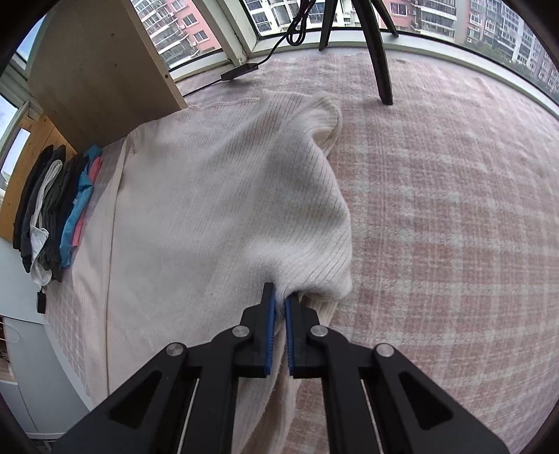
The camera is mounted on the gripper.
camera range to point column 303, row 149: 138 mm
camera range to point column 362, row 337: 131 mm
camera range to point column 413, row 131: 163 mm
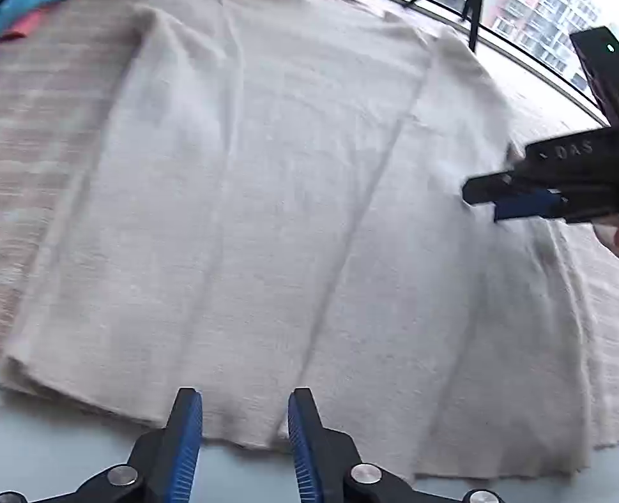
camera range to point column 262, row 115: 274 mm
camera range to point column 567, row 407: 218 mm
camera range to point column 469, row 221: 274 mm
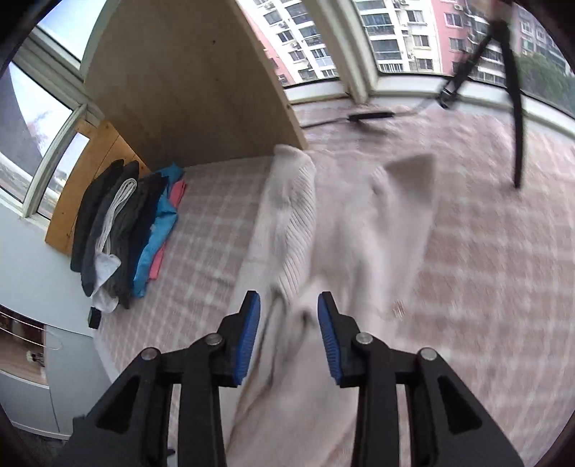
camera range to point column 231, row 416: 199 mm
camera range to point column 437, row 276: 168 mm
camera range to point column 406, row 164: 215 mm
